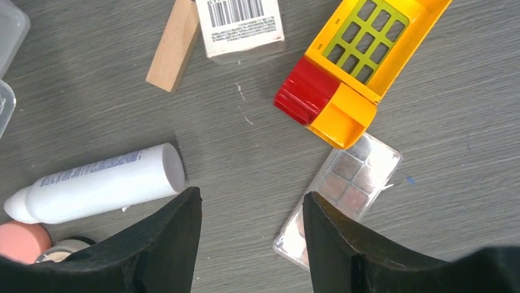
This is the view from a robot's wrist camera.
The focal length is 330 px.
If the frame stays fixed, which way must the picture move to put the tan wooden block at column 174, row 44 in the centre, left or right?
Right
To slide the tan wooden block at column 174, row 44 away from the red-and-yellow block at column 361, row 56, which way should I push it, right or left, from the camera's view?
Left
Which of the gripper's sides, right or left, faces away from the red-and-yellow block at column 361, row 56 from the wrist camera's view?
Left
